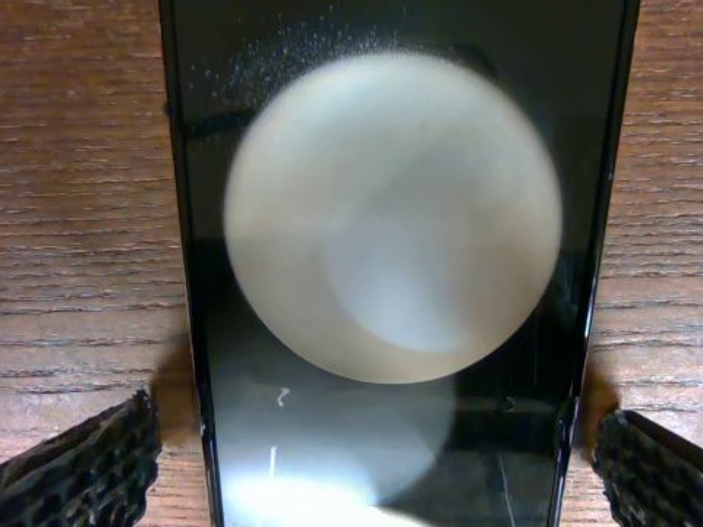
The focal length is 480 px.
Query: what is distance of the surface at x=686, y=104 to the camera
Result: approximately 77mm
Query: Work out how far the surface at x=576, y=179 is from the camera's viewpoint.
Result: approximately 81mm
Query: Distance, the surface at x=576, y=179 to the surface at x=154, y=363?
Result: approximately 88mm
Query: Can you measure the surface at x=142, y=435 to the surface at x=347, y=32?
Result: approximately 81mm
